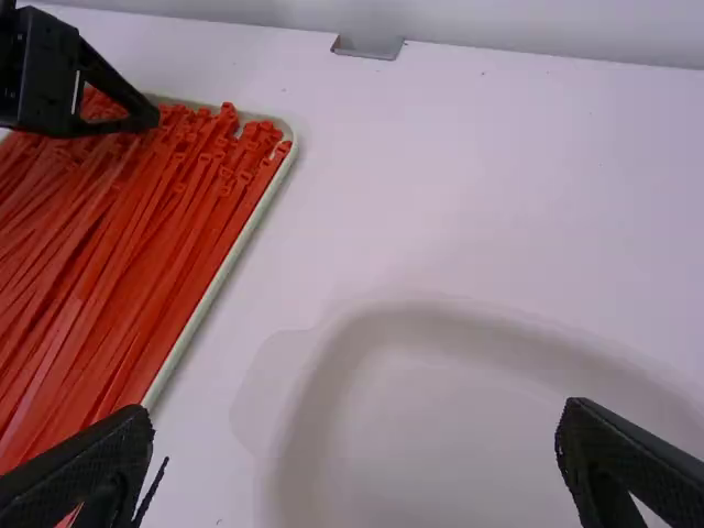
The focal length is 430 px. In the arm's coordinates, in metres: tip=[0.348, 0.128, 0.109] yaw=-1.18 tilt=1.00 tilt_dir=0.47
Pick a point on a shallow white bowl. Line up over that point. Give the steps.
Shallow white bowl: pixel (440, 315)
Going straight down, the gripper lands at: (391, 482)
Offset right in the image ~ 0.030 m
Offset up in the image ~ 0.074 m
Image right, in the arm's axes = (cos(yaw), sin(yaw)) = (cos(-1.18), sin(-1.18)) = (0.381, -0.925)
Image up, in the arm's axes = (-sin(yaw), cos(yaw)) = (0.925, 0.381)
Move = offset right * image right + offset up * image up = 0.030 * (0.381, -0.925) + 0.074 * (0.925, 0.381) = (0.080, 0.000) m
New position = tip + move = (0.348, 0.128) + (0.080, 0.000) = (0.428, 0.128) m
Distance to move = sqrt(0.080**2 + 0.000**2) = 0.080 m
Already lined up (within 0.02 m)? 0.080 >= 0.02, so no
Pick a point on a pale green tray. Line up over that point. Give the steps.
Pale green tray: pixel (211, 288)
Going straight down, the gripper lands at: (391, 482)
Offset right in the image ~ -0.109 m
Offset up in the image ~ 0.111 m
Image right, in the arm's axes = (cos(yaw), sin(yaw)) = (cos(-1.18), sin(-1.18)) = (0.381, -0.925)
Image up, in the arm's axes = (-sin(yaw), cos(yaw)) = (0.925, 0.381)
Move = offset right * image right + offset up * image up = -0.109 * (0.381, -0.925) + 0.111 * (0.925, 0.381) = (0.061, 0.143) m
New position = tip + move = (0.348, 0.128) + (0.061, 0.143) = (0.409, 0.271) m
Distance to move = sqrt(0.061**2 + 0.143**2) = 0.155 m
Already lined up (within 0.02 m)? 0.155 >= 0.02, so no
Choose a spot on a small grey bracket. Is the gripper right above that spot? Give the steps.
Small grey bracket: pixel (367, 47)
Going straight down, the gripper lands at: (391, 482)
Offset right in the image ~ -0.006 m
Offset up in the image ~ 0.366 m
Image right, in the arm's axes = (cos(yaw), sin(yaw)) = (cos(-1.18), sin(-1.18)) = (0.381, -0.925)
Image up, in the arm's axes = (-sin(yaw), cos(yaw)) = (0.925, 0.381)
Move = offset right * image right + offset up * image up = -0.006 * (0.381, -0.925) + 0.366 * (0.925, 0.381) = (0.336, 0.145) m
New position = tip + move = (0.348, 0.128) + (0.336, 0.145) = (0.684, 0.273) m
Distance to move = sqrt(0.336**2 + 0.145**2) = 0.366 m
Lined up (within 0.02 m)? 0.366 >= 0.02, so no
